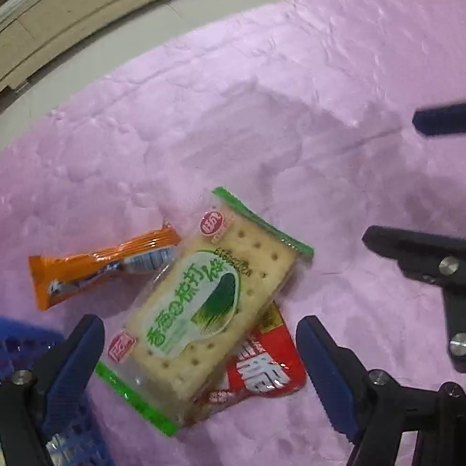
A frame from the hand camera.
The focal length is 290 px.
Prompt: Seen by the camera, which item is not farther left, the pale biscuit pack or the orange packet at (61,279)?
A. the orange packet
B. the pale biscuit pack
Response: B. the pale biscuit pack

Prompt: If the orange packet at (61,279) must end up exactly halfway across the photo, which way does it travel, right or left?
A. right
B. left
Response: A. right

